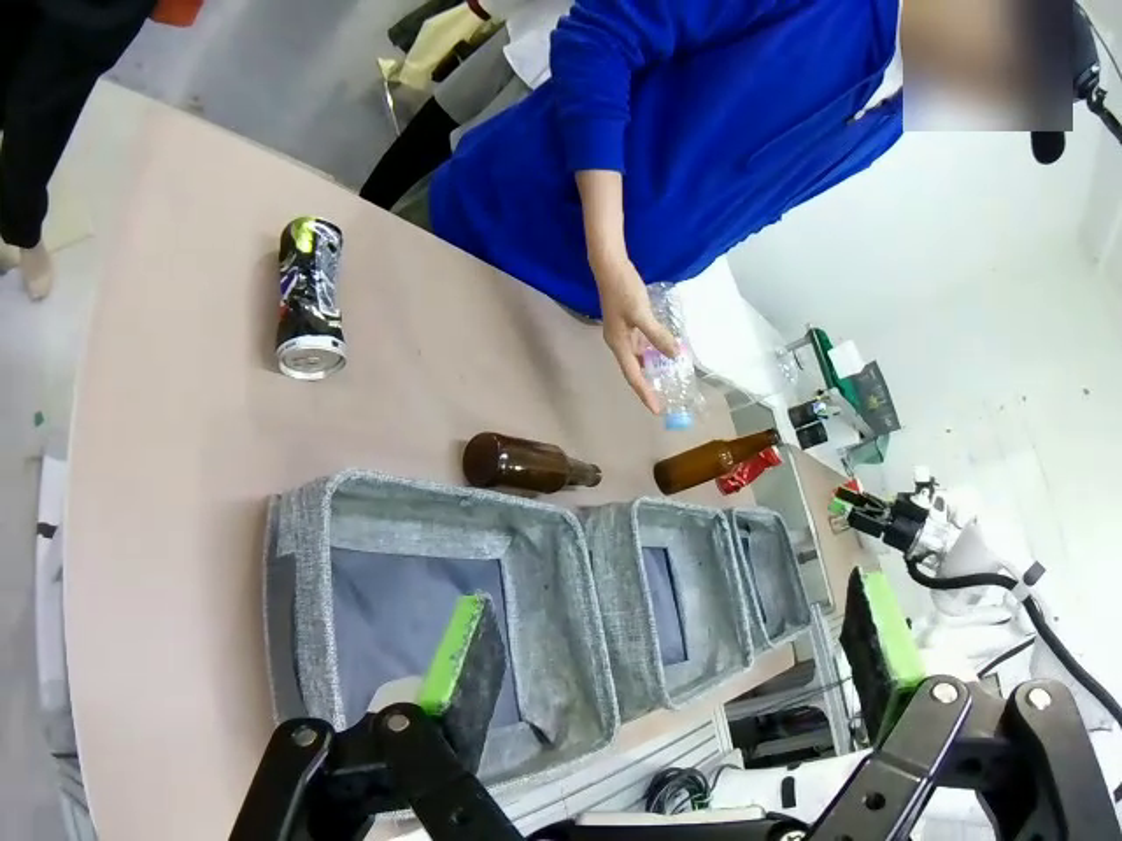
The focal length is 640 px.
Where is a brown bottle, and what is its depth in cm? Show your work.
Location: (497, 459)
Endpoints: (529, 489), (534, 442)
Apparent span = √((534 - 529)² + (489 - 442)²) = 47 px
Physical span ≈ 4.7 cm
Distance = focal length · physical span / apparent span = 640 · 4.7 / 47 = 64.0 cm
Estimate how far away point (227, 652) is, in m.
0.358
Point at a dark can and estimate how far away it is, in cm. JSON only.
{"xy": [309, 333], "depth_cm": 45.1}
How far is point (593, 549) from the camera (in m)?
0.631
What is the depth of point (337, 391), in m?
0.517
